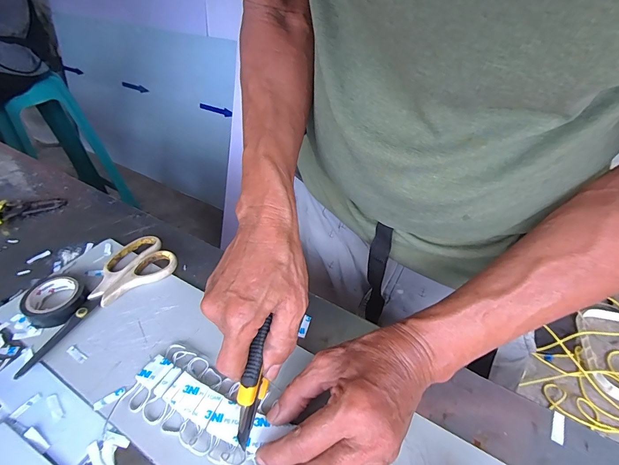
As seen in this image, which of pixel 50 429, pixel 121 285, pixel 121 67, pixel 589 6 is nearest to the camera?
pixel 589 6

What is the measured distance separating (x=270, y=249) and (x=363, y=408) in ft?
0.415

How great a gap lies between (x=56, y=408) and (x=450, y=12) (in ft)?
1.322

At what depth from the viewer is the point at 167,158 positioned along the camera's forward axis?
1849 mm

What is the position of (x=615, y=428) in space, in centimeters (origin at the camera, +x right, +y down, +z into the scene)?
(86.6, 55.3, 97.8)

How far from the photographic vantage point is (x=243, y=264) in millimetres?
263

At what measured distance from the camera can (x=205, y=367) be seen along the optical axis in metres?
0.315

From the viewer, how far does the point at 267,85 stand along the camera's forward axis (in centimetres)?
31.9

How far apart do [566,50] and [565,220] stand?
0.489 ft

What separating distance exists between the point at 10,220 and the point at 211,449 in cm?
45.0

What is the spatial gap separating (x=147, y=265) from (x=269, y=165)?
226 millimetres

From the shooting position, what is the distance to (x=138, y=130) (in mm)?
1823

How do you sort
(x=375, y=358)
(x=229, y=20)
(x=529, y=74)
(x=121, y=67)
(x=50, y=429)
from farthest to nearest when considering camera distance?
(x=121, y=67) → (x=229, y=20) → (x=50, y=429) → (x=375, y=358) → (x=529, y=74)

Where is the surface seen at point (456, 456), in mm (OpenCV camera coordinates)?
(110, 168, 259)

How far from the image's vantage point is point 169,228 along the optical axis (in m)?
0.474

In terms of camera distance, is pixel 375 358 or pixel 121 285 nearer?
pixel 375 358

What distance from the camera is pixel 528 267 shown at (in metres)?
0.262

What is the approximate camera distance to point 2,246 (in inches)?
17.79

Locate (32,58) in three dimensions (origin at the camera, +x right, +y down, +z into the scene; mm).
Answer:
(-895, -562, 1114)

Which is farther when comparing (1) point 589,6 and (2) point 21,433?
(2) point 21,433

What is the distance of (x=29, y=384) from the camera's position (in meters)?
0.304

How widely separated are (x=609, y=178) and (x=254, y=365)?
0.311 meters

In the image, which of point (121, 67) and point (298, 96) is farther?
point (121, 67)
